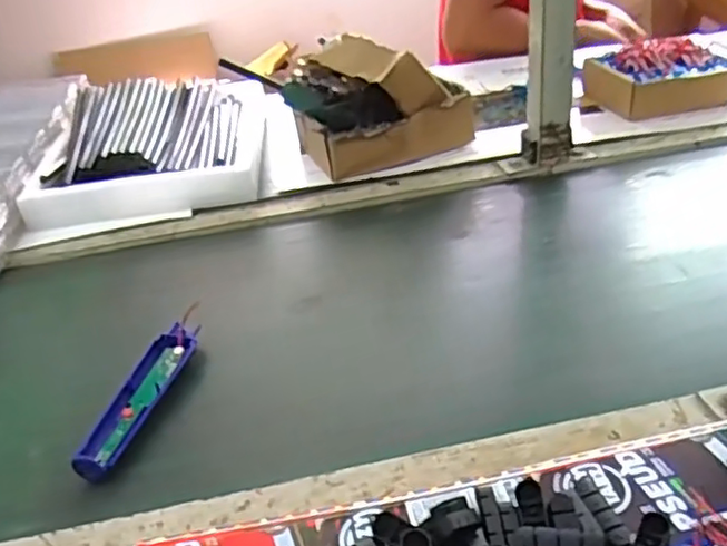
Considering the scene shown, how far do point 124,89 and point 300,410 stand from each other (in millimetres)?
613

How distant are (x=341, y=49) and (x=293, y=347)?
0.413 metres

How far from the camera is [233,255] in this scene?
0.825 meters

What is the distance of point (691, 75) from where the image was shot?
37.89 inches

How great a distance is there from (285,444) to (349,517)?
0.414m

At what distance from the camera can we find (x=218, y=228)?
0.832 meters

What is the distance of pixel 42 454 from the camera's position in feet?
1.880

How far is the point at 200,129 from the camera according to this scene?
3.478 ft

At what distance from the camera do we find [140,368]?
1.985ft

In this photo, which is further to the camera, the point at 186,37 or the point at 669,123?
the point at 186,37

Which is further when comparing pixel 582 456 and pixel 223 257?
pixel 223 257

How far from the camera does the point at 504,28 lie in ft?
3.783

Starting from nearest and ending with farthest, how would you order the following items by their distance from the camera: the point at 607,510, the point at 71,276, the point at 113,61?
the point at 607,510, the point at 71,276, the point at 113,61

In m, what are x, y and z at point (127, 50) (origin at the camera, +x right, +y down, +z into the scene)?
(-0.829, -0.780, 2.464)

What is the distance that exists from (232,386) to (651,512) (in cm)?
51.1

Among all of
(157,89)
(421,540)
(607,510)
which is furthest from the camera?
(157,89)

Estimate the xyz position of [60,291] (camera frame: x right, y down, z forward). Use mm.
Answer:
(-331, 20, 766)

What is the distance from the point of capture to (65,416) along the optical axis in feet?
2.019

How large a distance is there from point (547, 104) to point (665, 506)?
0.535 metres

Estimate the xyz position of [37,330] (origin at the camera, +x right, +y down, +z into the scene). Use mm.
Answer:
(-331, 58, 713)

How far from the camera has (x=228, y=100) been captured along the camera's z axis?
1.129 metres

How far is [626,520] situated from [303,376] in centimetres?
51.0

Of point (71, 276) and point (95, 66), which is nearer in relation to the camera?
point (71, 276)
